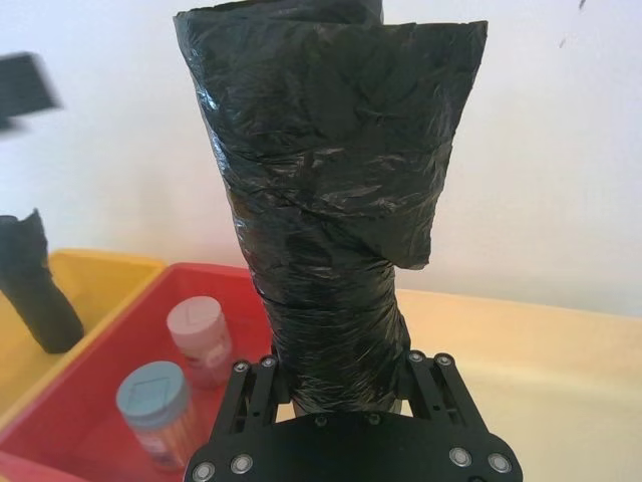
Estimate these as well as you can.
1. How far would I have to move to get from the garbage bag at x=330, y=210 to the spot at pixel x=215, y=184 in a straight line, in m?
Close to 0.393 metres.
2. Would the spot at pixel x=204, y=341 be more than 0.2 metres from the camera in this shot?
yes
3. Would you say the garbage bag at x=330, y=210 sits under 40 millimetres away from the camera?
no
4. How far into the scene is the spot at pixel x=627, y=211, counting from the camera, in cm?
Estimated at 33.3 centimetres.
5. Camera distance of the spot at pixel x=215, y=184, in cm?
Maybe 46.2 centimetres.
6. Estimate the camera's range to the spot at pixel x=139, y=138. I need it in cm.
45.9 centimetres.
